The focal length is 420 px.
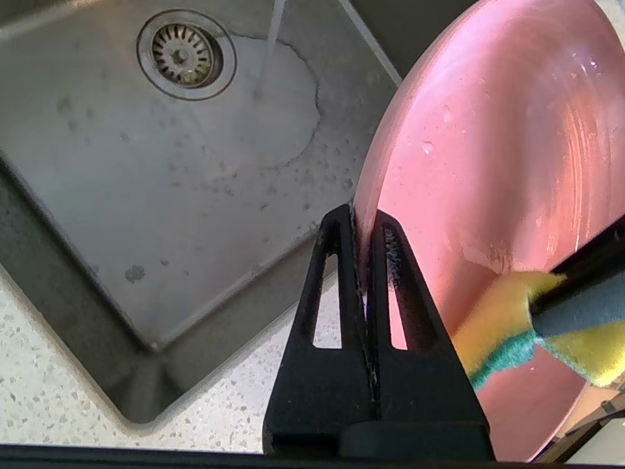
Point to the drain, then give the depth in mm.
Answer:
[183, 55], 523 mm

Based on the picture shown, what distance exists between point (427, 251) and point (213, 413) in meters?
0.183

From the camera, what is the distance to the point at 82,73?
0.477 m

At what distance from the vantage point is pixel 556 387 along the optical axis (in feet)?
0.676

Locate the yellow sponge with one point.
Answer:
(502, 326)

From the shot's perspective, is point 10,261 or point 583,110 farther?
point 10,261

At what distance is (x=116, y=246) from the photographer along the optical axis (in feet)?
1.519

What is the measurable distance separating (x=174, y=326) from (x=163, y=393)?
16.2 cm

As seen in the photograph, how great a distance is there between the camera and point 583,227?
21.6cm

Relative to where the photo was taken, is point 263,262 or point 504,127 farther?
point 263,262

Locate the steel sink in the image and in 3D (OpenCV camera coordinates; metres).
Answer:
[90,162], at (-0.245, -0.079, 0.467)

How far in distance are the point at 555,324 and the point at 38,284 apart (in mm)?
314

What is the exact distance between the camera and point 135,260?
0.468 m

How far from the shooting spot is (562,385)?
0.675 ft

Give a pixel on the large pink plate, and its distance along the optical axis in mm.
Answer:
(502, 131), 199 mm

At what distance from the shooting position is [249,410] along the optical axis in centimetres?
28.2

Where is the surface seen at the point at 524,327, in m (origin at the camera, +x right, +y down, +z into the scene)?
(0.083, 0.037, 0.165)

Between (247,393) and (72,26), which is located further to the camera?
(72,26)

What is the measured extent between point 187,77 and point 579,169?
450 millimetres

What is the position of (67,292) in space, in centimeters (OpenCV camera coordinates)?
(-20.3, 4.8, 34.8)

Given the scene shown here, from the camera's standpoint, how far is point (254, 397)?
11.19 inches
